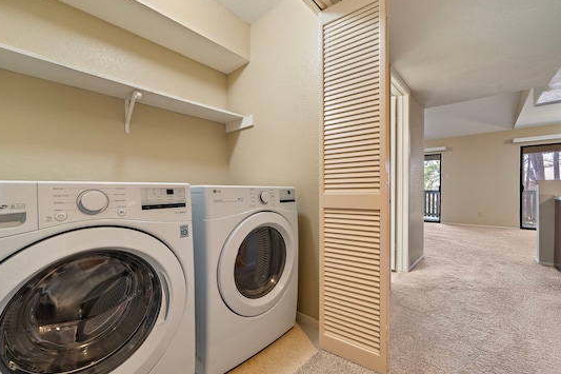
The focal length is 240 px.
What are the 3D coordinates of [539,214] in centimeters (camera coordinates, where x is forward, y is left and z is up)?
(251, -293, -31)

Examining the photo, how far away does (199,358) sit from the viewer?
116 centimetres

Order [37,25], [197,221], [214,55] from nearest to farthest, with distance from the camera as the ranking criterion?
1. [197,221]
2. [37,25]
3. [214,55]

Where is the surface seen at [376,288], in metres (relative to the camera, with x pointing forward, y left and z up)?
(1.12, -0.47, -0.49)

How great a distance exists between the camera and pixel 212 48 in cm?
178

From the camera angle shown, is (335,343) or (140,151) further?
(140,151)

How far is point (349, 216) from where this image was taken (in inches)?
47.4

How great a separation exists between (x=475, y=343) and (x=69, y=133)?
2609 mm

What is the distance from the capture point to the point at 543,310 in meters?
1.59

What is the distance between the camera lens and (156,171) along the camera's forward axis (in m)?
1.74

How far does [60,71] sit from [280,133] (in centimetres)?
121

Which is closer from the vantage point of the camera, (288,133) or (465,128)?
(288,133)

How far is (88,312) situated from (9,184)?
495 mm

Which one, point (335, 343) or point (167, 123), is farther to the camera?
point (167, 123)

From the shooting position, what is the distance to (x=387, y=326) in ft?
3.60

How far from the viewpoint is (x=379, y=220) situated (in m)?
1.10

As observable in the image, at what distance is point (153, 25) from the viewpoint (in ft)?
5.09

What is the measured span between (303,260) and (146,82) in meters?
1.62

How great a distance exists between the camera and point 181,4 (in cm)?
155

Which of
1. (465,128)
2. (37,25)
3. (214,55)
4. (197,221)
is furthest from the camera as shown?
(465,128)

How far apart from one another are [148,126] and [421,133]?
2910 mm

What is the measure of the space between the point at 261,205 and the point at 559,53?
2447 mm

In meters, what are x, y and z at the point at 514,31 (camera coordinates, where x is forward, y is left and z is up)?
(1.42, -1.49, 0.99)
